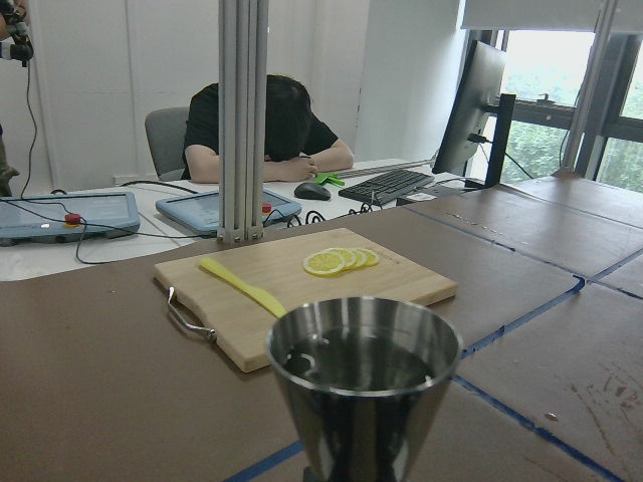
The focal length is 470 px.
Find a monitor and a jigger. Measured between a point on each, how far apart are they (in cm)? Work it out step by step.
Monitor: pixel (478, 89), depth ≈ 119.2 cm
Jigger: pixel (347, 414), depth ≈ 16.3 cm
Difference across the image ≈ 59.8 cm
Depth difference = 119.2 − 16.3 = 102.9 cm
Straight-line distance = √(difference across the image² + depth difference²) = √(59.8² + 102.9²) = 119.0 cm
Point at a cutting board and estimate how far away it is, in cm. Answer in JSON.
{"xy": [268, 265], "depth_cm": 62.7}
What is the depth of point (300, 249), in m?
0.687
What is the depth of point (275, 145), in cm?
146.7
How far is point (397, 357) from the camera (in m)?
0.208
